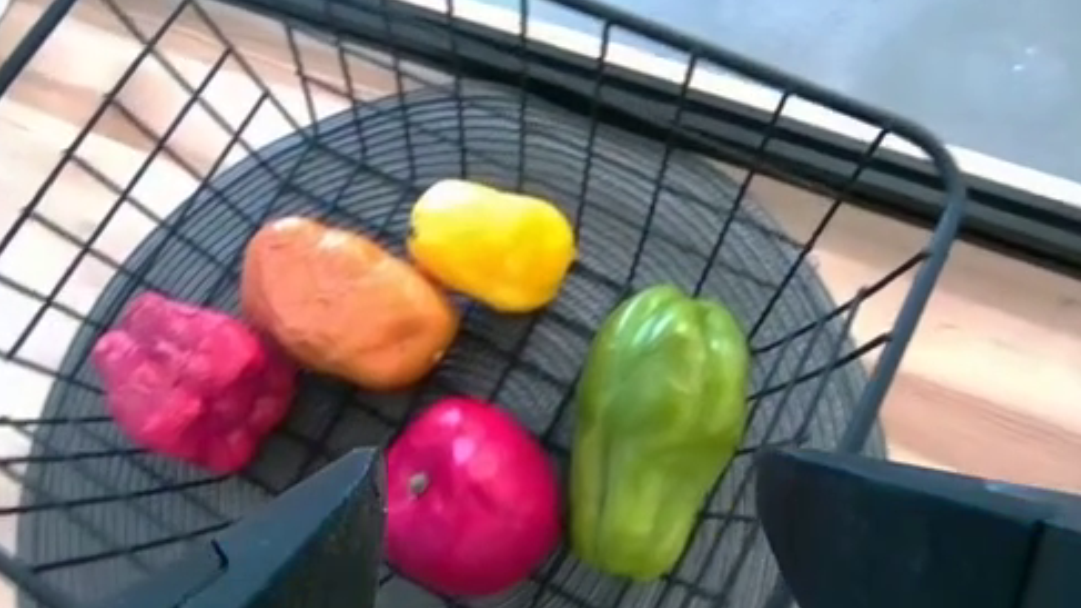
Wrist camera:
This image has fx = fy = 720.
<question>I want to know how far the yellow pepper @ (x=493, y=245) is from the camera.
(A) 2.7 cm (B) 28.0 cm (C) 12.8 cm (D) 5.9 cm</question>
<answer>(B)</answer>
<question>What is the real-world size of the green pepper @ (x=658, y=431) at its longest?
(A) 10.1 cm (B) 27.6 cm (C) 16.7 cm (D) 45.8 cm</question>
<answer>(A)</answer>
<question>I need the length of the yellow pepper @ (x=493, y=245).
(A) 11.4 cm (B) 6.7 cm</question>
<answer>(B)</answer>
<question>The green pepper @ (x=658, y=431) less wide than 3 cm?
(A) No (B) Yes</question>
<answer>(A)</answer>
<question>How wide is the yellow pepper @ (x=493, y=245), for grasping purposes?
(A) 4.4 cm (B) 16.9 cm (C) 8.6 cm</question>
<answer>(A)</answer>
